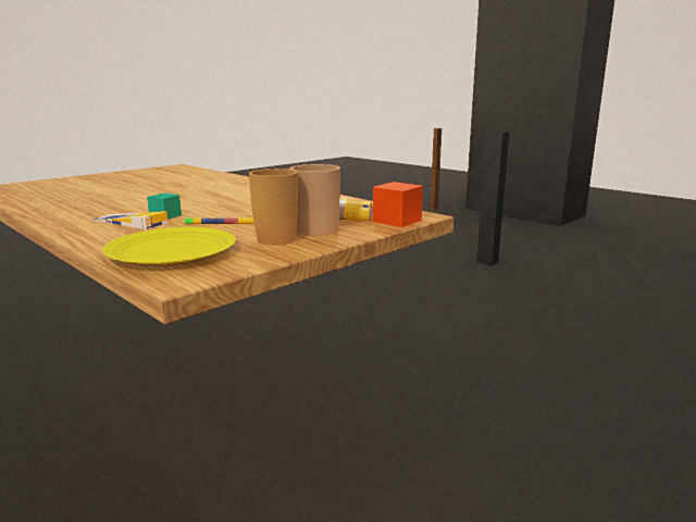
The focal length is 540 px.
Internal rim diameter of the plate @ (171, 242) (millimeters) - 171mm
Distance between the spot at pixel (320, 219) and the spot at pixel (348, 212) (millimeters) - 103mm
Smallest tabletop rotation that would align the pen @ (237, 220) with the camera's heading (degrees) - 89°
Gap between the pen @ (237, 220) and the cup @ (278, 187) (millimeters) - 74mm
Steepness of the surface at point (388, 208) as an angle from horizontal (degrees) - 90°
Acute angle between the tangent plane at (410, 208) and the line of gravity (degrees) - 0°
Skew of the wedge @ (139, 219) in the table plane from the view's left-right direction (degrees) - 29°
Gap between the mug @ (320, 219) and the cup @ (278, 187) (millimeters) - 6mm
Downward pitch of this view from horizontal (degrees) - 18°
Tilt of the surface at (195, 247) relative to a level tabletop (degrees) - 0°
